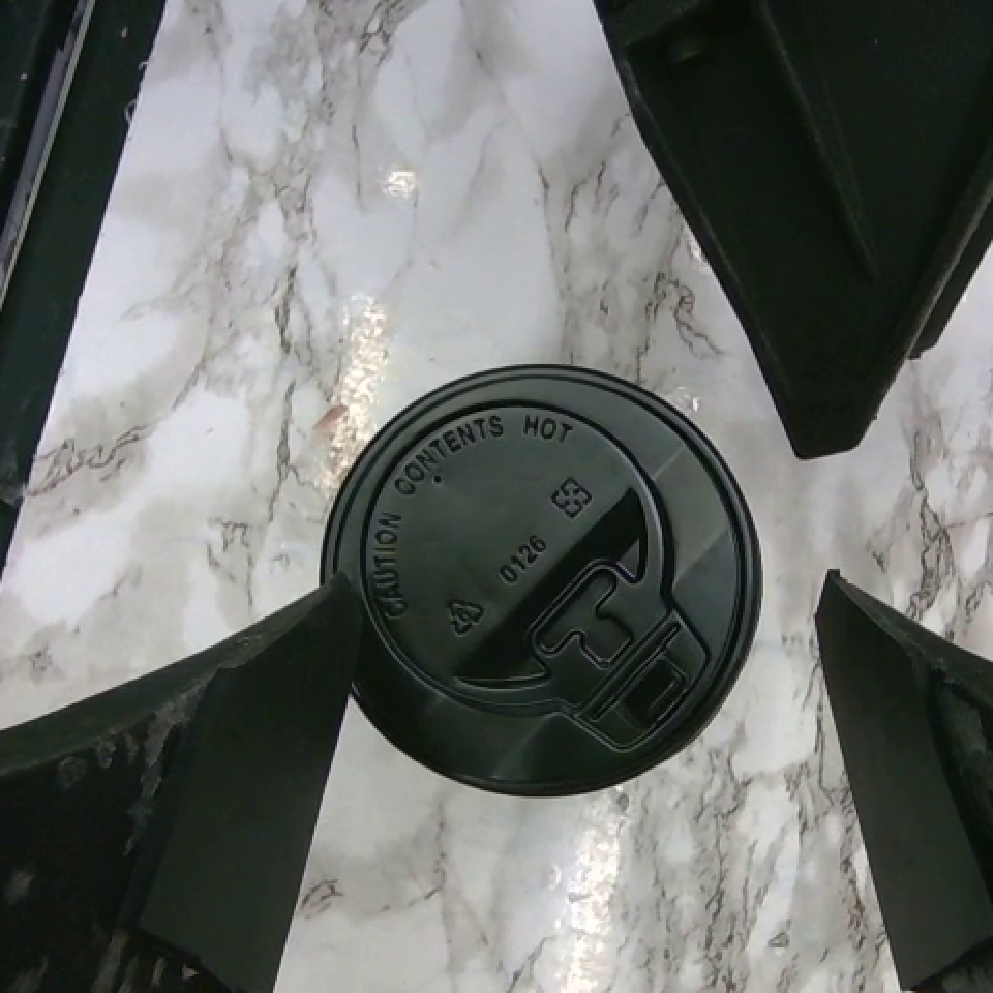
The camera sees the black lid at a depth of 153 millimeters.
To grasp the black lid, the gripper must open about 74 millimeters.
